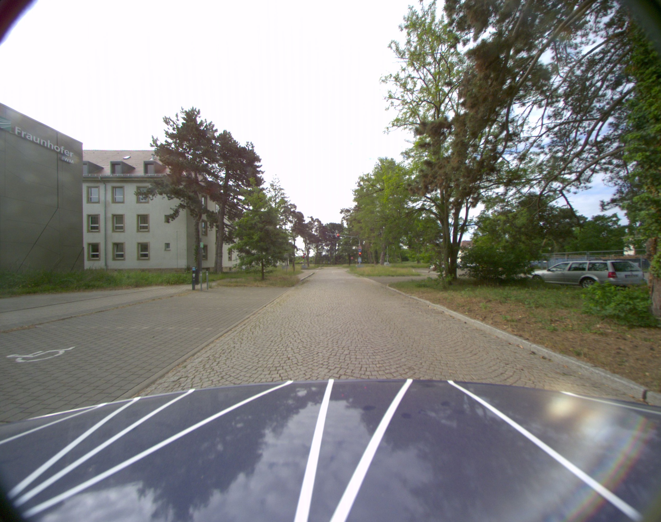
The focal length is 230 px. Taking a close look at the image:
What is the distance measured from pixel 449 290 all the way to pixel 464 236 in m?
4.53

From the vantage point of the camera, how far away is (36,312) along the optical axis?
7.70 meters

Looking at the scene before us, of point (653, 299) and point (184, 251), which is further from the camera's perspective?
point (184, 251)

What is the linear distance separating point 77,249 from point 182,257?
484 inches

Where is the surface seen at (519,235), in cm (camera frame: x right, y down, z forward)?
(906, -137, 1119)

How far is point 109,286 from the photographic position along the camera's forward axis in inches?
536

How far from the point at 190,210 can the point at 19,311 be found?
20401 mm

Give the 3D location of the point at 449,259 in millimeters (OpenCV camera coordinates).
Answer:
(6422, -219, 12679)

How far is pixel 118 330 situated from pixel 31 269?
1417 centimetres

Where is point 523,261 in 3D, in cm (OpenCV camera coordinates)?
(1011, -13, 1224)

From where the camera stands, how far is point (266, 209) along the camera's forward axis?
20.2 m

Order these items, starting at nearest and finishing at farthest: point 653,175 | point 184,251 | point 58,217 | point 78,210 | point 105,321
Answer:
1. point 653,175
2. point 105,321
3. point 58,217
4. point 78,210
5. point 184,251

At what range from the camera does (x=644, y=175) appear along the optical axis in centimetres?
394

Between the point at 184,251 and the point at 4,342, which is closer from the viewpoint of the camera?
the point at 4,342

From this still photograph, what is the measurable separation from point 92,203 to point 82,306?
94.9ft

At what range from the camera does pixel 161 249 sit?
2830 cm

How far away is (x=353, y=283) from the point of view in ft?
58.6

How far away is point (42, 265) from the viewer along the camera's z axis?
14.1 metres

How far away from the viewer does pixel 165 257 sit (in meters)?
28.3

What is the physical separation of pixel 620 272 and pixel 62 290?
26.2 metres

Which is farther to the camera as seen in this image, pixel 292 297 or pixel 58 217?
pixel 58 217

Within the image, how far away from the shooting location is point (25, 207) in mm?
13308

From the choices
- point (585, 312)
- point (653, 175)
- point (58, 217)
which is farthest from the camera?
point (58, 217)
